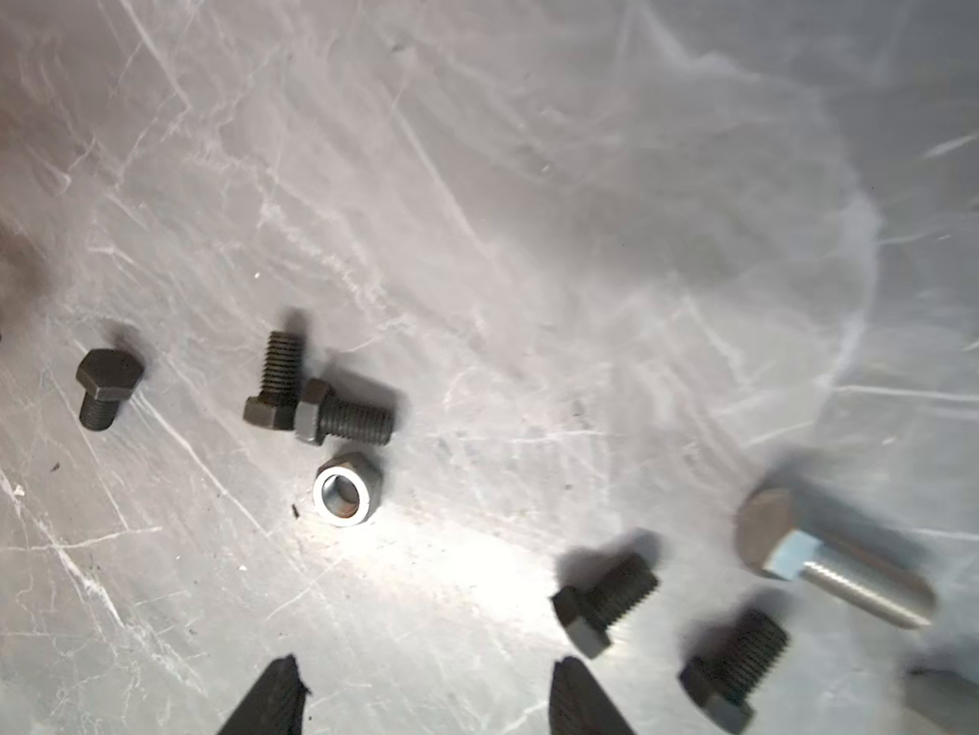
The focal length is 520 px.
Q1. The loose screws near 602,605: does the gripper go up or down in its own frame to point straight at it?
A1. down

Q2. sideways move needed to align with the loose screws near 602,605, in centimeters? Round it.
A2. right 6 cm

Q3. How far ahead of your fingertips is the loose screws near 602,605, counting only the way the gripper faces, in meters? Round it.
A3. about 0.06 m

